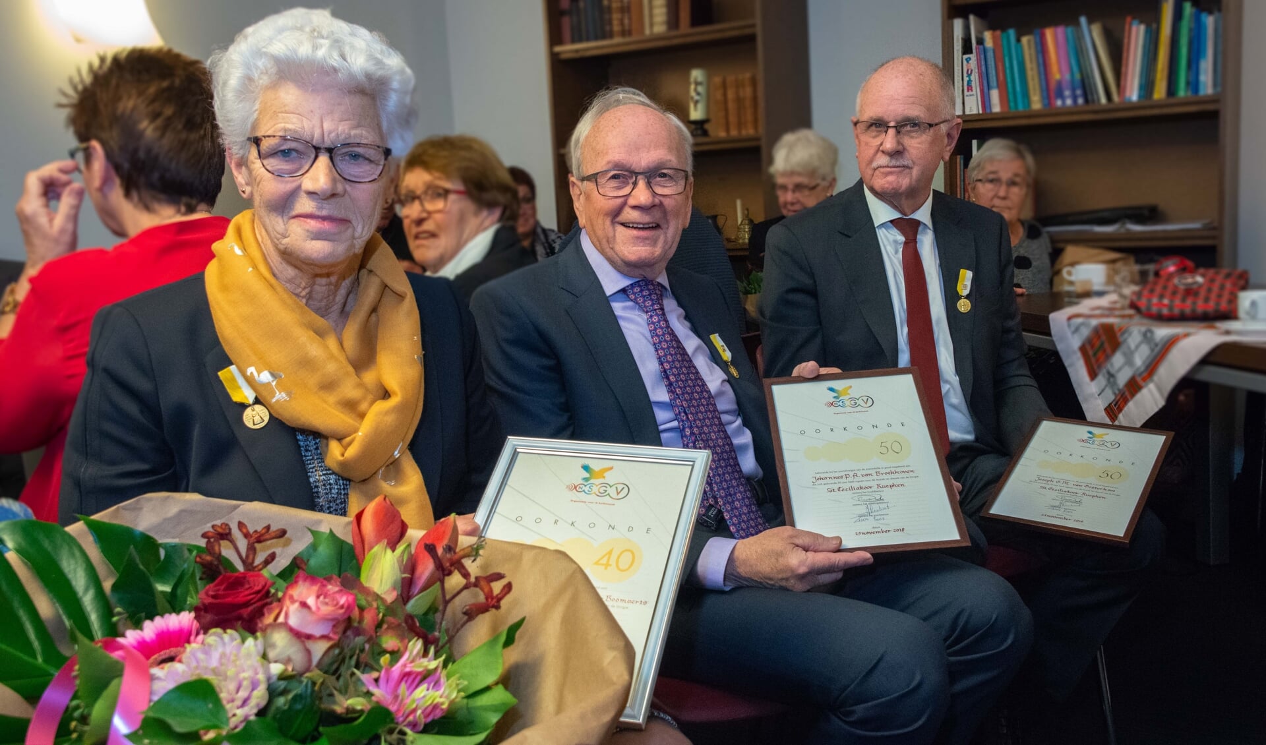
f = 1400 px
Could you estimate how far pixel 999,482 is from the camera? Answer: 191.7 centimeters
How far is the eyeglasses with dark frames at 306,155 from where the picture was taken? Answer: 176.3 centimeters
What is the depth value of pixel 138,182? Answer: 223.5 centimeters
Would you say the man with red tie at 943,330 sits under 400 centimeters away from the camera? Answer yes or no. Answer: yes
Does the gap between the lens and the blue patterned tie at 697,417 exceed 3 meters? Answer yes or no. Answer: no
